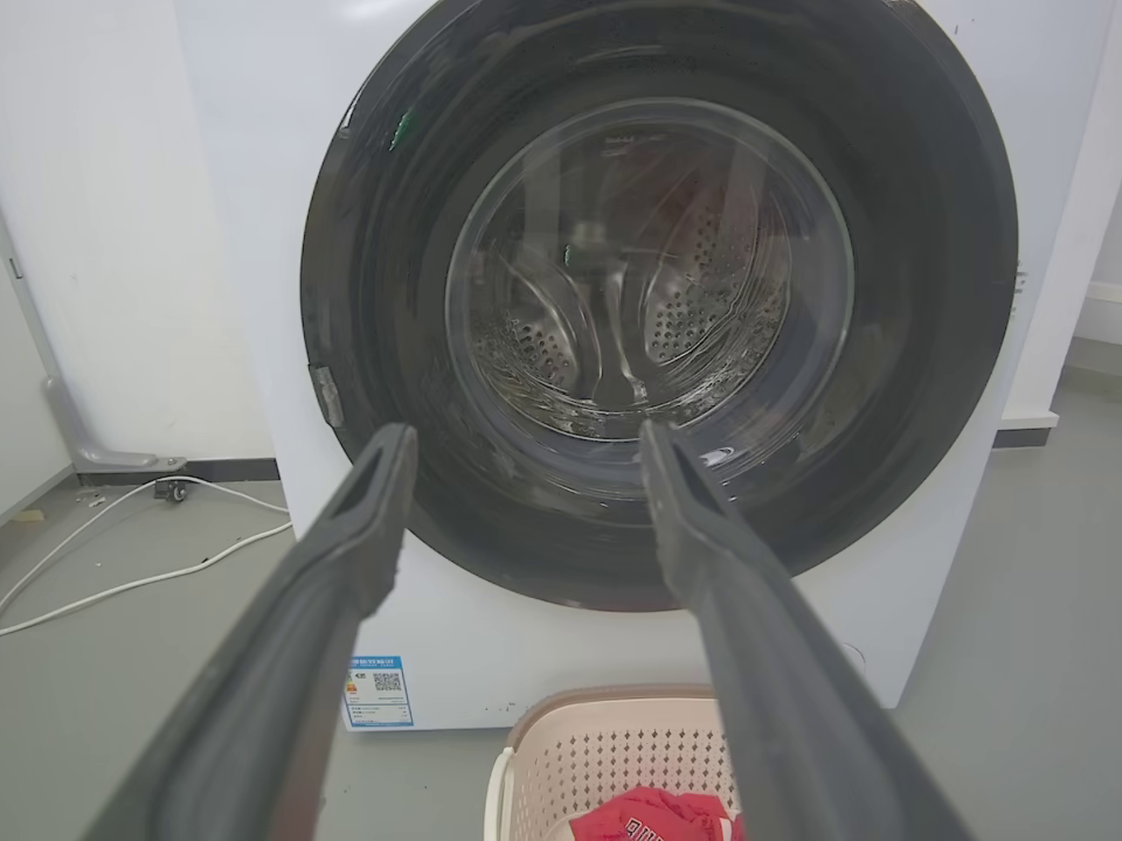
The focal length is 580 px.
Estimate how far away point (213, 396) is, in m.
1.11
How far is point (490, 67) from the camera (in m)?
0.34
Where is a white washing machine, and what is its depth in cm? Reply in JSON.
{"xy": [603, 214], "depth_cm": 43.8}
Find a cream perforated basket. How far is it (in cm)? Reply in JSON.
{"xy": [614, 739], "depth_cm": 54.2}
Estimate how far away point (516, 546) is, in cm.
48.2
